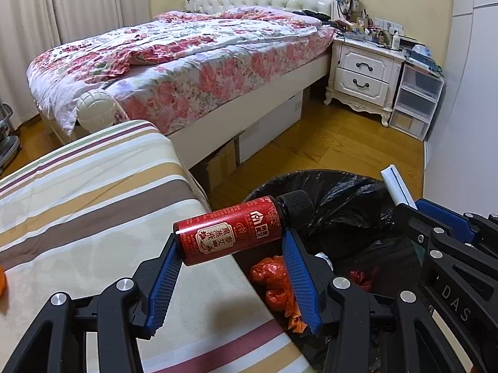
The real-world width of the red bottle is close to 0.9 inches.
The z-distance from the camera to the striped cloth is 7.3 inches.
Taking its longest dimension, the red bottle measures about 2.7 inches.
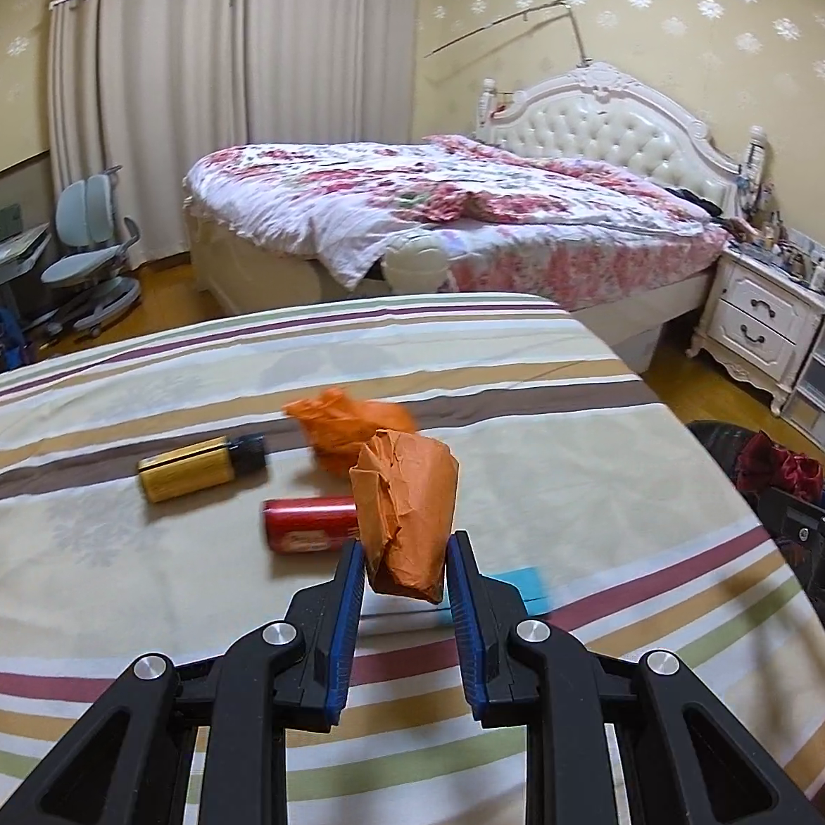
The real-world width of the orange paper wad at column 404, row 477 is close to 1.1 inches.
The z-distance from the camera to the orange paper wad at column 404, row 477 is 5.0 inches.
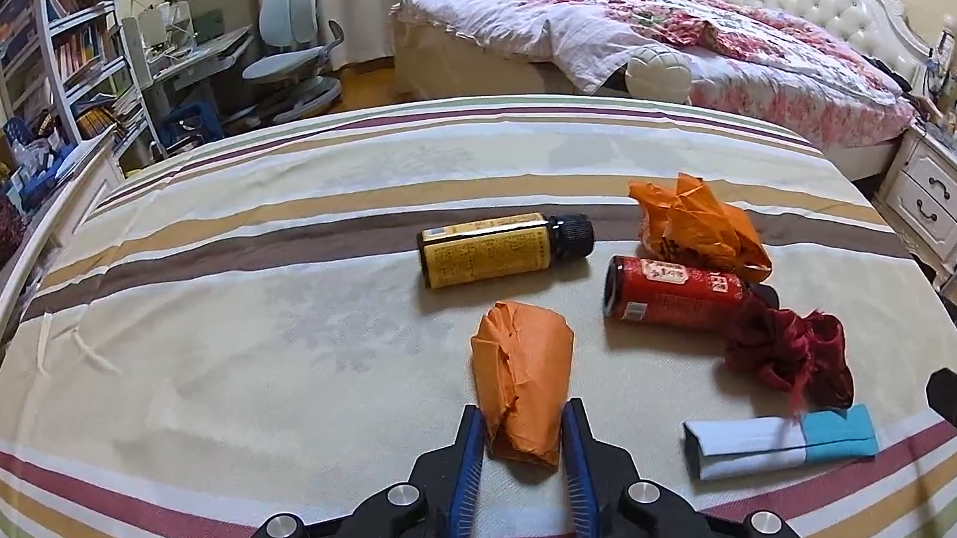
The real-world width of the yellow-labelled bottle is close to 0.9 inches.
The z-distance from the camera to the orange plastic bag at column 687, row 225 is 5.6 inches.
